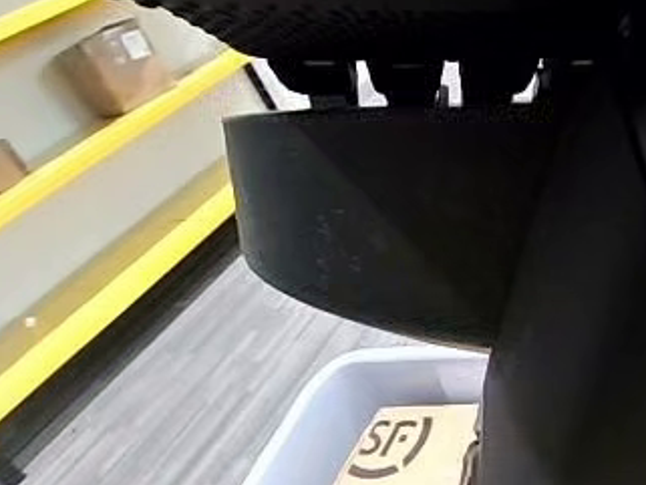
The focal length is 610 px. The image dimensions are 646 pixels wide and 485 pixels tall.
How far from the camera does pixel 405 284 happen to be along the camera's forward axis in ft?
0.356

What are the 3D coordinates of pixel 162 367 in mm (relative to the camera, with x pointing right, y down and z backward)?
(-387, 306, -1685)

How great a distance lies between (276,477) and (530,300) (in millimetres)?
558

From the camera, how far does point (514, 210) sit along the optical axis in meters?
0.093

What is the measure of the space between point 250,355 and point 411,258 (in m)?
1.449

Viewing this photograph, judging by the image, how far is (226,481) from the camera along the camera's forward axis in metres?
1.245

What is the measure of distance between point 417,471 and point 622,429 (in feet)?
1.576

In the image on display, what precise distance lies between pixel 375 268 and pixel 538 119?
0.040 m

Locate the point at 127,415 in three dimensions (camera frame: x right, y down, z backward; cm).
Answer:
(-43.7, 39.6, -159.7)

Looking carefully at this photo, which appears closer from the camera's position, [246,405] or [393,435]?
[393,435]

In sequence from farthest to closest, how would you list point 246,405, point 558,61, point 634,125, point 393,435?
point 246,405, point 393,435, point 558,61, point 634,125

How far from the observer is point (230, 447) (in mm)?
1312

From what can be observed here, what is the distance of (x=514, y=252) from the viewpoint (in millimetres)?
95

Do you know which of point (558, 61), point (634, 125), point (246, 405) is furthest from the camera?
point (246, 405)

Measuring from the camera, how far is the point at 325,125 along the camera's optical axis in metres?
0.108

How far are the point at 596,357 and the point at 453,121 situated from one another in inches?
1.72

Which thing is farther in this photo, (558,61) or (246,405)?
(246,405)

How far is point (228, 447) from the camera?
1.316 m

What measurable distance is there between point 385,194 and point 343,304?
0.024m

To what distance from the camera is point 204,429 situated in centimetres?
140.0

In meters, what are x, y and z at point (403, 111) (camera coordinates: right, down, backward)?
(0.013, -0.022, -0.100)

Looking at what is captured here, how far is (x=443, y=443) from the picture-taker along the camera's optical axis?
524 millimetres
